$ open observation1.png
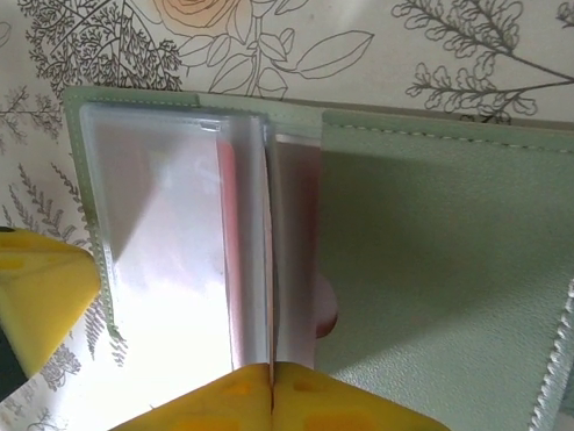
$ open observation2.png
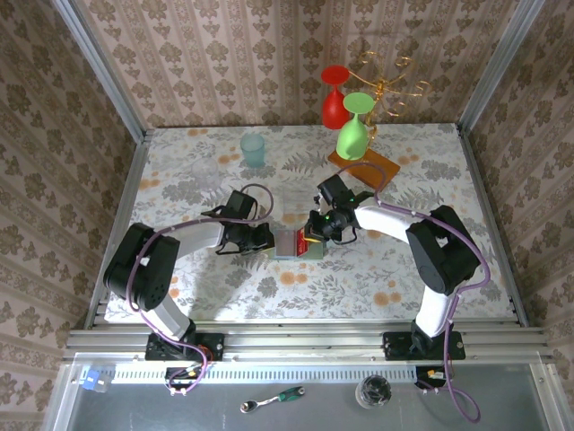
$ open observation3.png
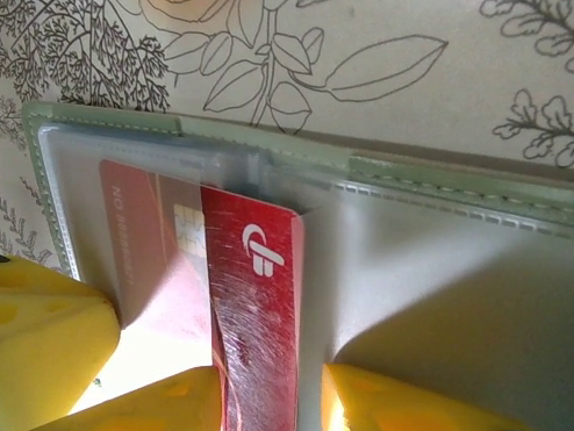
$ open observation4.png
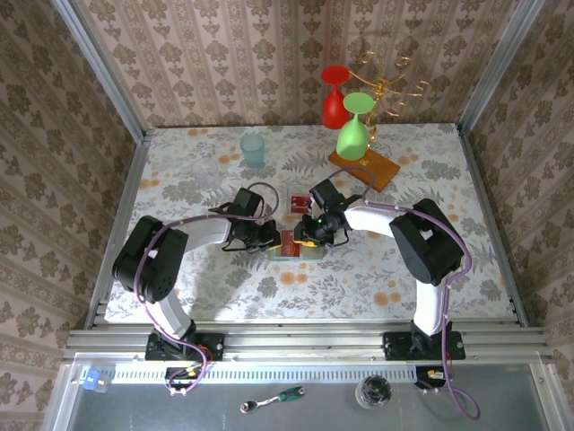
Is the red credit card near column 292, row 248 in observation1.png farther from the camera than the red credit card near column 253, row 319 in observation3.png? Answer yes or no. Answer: yes
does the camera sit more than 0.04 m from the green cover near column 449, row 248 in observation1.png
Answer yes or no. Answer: yes
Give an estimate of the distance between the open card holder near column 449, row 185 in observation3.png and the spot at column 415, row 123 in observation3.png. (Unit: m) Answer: 0.011
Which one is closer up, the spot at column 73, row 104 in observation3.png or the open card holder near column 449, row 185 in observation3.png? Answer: open card holder near column 449, row 185 in observation3.png
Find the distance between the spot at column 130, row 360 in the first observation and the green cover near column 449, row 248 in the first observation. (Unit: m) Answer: 0.163
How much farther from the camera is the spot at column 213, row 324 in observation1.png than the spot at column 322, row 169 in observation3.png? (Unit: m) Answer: 0.063
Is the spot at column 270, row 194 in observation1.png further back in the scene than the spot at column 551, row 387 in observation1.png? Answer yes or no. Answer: yes
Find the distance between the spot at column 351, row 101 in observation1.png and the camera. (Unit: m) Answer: 0.107
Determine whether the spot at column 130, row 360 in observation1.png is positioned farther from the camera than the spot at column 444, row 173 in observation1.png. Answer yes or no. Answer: yes
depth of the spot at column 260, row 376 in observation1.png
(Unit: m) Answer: 0.083
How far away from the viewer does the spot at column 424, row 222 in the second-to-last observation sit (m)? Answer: 0.073
